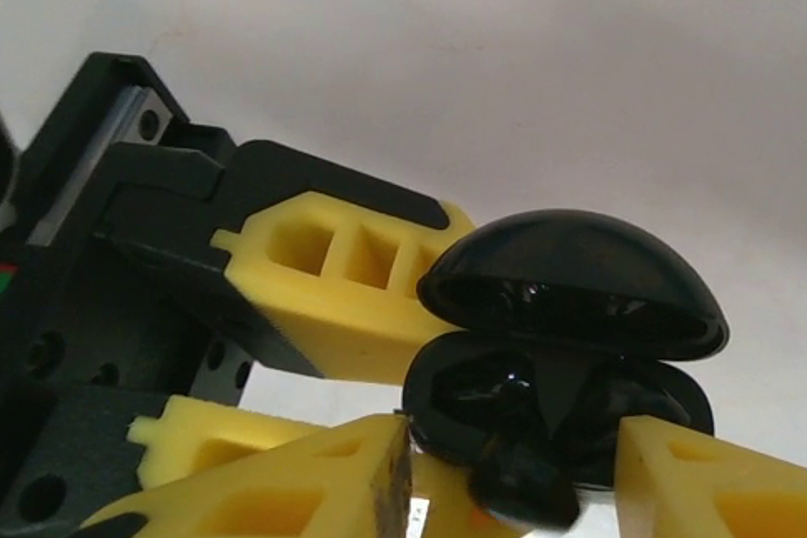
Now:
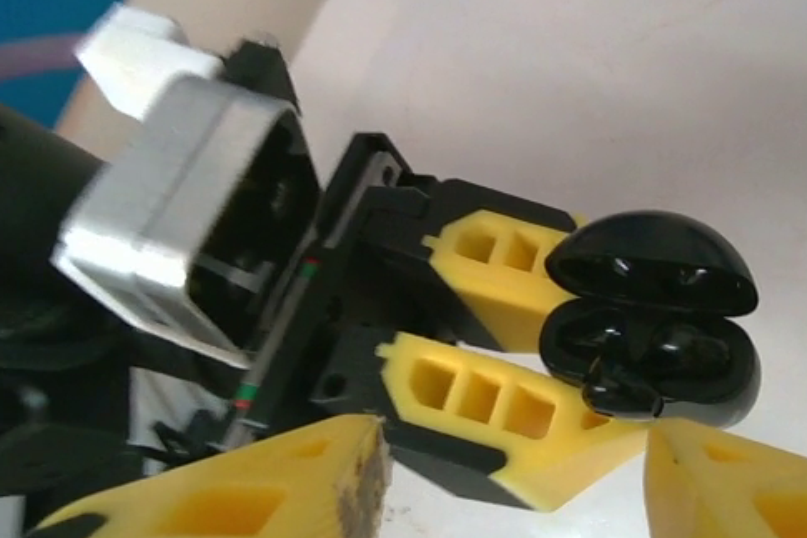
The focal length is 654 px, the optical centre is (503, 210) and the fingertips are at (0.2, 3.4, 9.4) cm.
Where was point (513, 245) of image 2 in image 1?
[357, 247]
